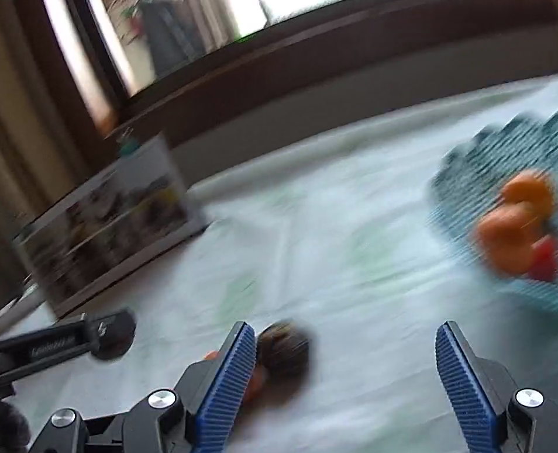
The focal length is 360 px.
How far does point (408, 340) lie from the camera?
0.647ft

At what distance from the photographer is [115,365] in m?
0.313

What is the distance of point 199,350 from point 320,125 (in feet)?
2.024

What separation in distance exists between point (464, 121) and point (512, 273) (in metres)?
0.320

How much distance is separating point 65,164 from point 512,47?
1.163 metres

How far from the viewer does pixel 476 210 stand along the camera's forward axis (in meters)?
0.226

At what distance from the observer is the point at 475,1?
0.586m

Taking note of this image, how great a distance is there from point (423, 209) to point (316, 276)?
0.112 m

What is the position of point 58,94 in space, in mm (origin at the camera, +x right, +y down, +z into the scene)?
(-612, -351, 796)

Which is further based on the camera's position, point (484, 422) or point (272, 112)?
point (272, 112)

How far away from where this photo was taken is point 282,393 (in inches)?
8.18

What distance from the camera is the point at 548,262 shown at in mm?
162

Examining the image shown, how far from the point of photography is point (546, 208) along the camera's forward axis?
195mm

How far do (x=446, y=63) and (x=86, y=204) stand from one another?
73.7cm

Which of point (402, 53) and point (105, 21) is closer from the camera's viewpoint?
point (402, 53)

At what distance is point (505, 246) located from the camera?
15.7 centimetres

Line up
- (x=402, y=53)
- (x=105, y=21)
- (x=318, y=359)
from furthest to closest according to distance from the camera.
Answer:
(x=105, y=21) → (x=402, y=53) → (x=318, y=359)

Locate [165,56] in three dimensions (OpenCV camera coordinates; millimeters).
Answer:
(-595, -841, 1602)

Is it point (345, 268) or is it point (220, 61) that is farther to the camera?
point (220, 61)

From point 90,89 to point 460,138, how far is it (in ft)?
2.953

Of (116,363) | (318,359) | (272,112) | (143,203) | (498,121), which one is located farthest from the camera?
(272,112)

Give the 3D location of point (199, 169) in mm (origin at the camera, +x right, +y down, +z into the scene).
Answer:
(-200, -139, 871)

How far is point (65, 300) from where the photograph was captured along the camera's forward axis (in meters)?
0.469
